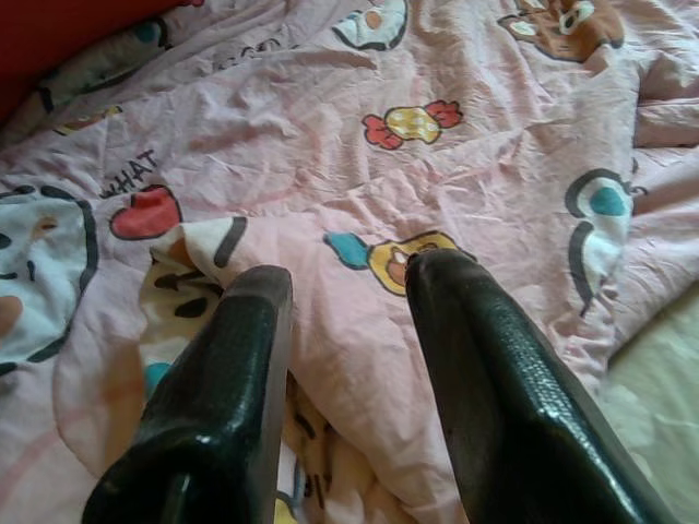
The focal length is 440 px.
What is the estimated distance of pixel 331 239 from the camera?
11.78 inches

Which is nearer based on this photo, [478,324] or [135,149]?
[478,324]

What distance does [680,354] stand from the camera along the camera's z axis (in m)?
0.326

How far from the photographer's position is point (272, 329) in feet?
0.230

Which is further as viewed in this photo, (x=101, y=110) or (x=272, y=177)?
(x=101, y=110)

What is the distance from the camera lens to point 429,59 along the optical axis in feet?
1.759

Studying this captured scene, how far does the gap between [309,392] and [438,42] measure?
48.5 centimetres

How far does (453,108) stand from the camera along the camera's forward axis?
1.568 feet

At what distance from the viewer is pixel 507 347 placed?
6.1cm

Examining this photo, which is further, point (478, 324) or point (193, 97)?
point (193, 97)

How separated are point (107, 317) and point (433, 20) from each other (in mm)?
525

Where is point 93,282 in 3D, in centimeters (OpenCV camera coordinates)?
(-20.4, 1.8, 34.8)

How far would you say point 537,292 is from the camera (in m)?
0.305

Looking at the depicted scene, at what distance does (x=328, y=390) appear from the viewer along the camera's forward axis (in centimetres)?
23.3

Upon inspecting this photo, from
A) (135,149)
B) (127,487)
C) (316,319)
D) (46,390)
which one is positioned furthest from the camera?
(135,149)

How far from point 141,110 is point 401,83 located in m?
0.289

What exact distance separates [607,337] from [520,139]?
0.213 meters

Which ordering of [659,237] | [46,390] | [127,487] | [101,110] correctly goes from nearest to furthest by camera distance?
1. [127,487]
2. [46,390]
3. [659,237]
4. [101,110]

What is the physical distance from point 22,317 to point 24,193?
0.127m

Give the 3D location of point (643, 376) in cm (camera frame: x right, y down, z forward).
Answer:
(21.8, 8.5, 31.6)

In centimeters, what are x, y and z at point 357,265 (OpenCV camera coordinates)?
(0.7, 0.4, 29.1)

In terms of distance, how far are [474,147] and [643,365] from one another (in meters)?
0.232

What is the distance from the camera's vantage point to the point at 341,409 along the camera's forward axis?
22.9 cm
